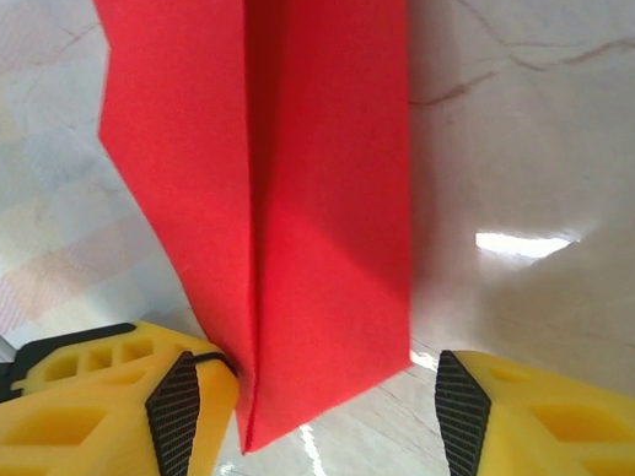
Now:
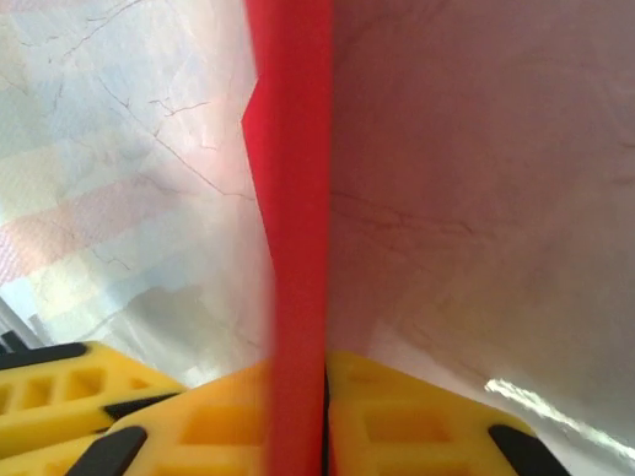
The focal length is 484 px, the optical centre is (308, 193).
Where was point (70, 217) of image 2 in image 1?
[47, 239]
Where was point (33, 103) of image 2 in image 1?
[7, 143]
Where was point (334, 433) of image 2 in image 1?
on the gripper
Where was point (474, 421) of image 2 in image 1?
on the gripper
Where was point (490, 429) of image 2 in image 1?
on the gripper
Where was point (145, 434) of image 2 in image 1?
on the gripper
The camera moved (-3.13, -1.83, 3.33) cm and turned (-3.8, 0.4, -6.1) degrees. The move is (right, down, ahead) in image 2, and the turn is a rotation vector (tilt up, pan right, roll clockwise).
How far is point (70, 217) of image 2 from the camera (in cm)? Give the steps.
Match in image 1: (47, 239)
Lens distortion: small
With the camera's turn undone = (47, 239) rotated by (3.8, -0.4, 6.1) degrees = (41, 179)
Disparity in y = 179 − 217 = -38 px
Pixels from centre = 179 − 193 = -14 px
Depth = (focal length × move down − pixels from centre × move ahead) / disparity = (484 × (-1.83) − (-14) × 3.33) / (-38) = (-885.72 − (-46.62)) / (-38) = -839.1 / (-38) = 22.1 cm
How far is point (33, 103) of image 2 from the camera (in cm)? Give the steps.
Match in image 1: (7, 143)
Lens distortion: small
With the camera's turn undone = (7, 143) rotated by (3.8, -0.4, 6.1) degrees = (8, 78)
Disparity in x = 8 − 33 = -25 px
Pixels from centre = 8 − 308 = -300 px
Depth = (focal length × move right − pixels from centre × move ahead) / disparity = (484 × (-3.13) − (-300) × 3.33) / (-25) = (-1514.92 − (-999)) / (-25) = -515.92 / (-25) = 20.6 cm
